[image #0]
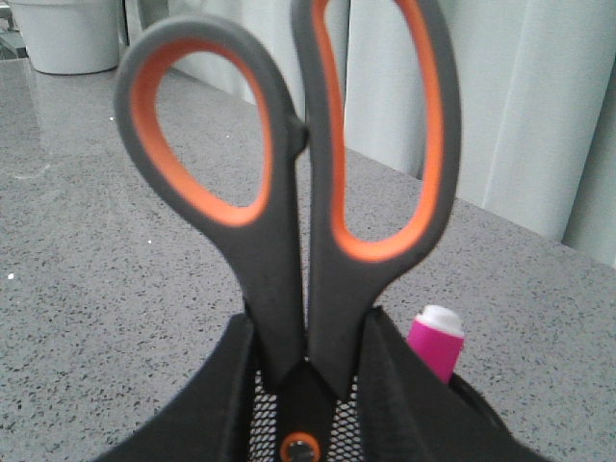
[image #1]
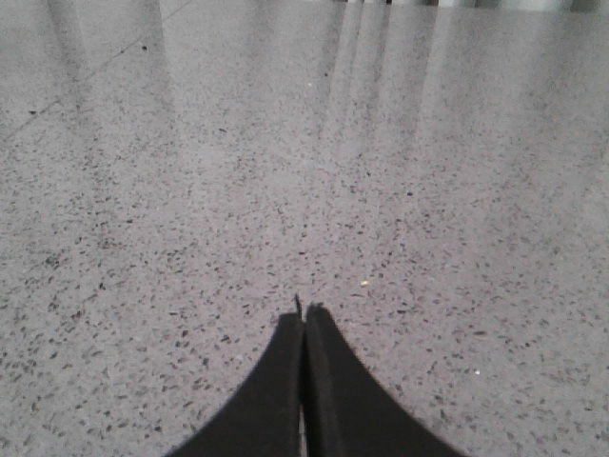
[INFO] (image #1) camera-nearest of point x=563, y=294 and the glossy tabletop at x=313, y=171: point x=563, y=294
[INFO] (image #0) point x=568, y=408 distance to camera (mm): 251
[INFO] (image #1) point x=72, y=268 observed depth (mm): 193
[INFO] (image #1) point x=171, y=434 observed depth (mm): 139
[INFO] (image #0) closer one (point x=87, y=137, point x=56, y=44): point x=87, y=137
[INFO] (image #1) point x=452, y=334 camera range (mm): 170
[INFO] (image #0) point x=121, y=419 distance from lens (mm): 233
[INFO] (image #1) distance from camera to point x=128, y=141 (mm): 279
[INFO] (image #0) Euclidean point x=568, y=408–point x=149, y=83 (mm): 260
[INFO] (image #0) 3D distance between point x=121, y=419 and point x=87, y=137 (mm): 414
